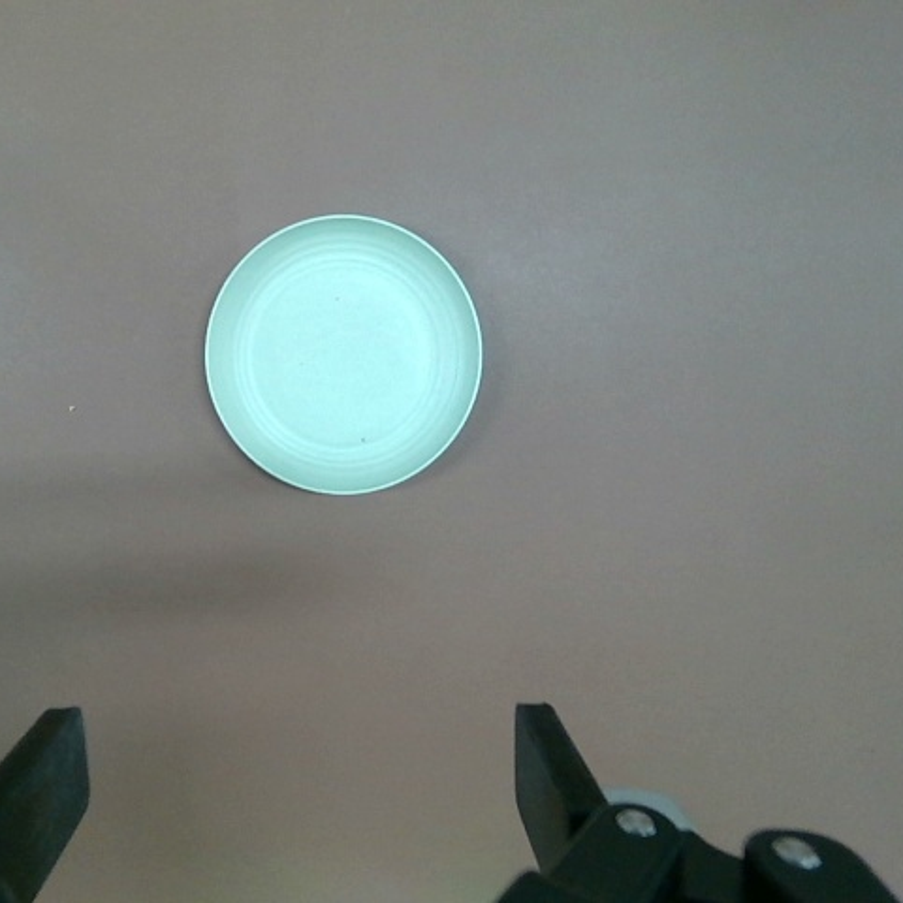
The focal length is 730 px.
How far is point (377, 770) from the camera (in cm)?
65.8
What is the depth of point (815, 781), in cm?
65.1
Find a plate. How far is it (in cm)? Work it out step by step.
Pixel: (341, 333)
Endpoints: (343, 215), (343, 493)
Size in pixels = 493 - 215 = 278 px
True size ≈ 22.6 cm
Distance from the camera = focal length × true size / size in pixels = 730 × 22.6 / 278 = 59.3 cm
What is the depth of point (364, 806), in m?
0.662
